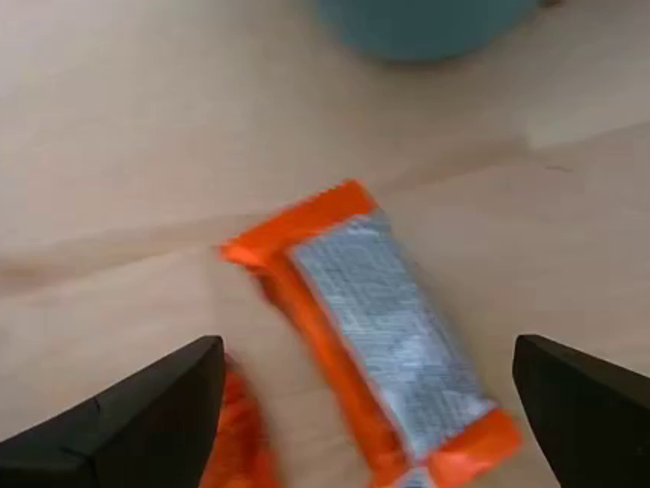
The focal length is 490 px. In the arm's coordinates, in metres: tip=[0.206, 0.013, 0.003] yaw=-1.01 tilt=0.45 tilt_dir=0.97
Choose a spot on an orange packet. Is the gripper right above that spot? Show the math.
Orange packet: at (414, 481)
Where the gripper would land: (368, 357)
Gap right in the picture ~ 0.010 m
Gap up in the picture ~ -0.029 m
Picture right, in the arm's axes = (cos(yaw), sin(yaw)) = (cos(-1.01), sin(-1.01)) = (0.532, -0.847)
Picture up, in the arm's axes = (-sin(yaw), cos(yaw)) = (0.847, 0.532)
Move = gap right * picture right + gap up * picture up = 0.010 * (0.532, -0.847) + (-0.029) * (0.847, 0.532) = (-0.019, -0.024) m
Target = tip + move = (0.206, 0.013) + (-0.019, -0.024) = (0.187, -0.011) m
Length of the move = sqrt((-0.019)**2 + (-0.024)**2) = 0.031 m
Lined up (within 0.02 m)? 0.031 >= 0.02, so no
